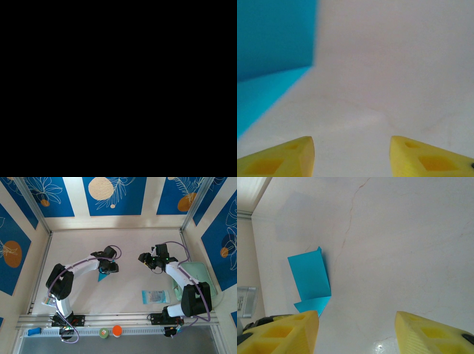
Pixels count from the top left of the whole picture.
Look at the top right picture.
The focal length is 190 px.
1. The paper at (248, 47): how do the jaws need to move on all three axes to get there (centimeters)? Count right and down and forward as positive.
[-6.7, -3.6, +4.7]
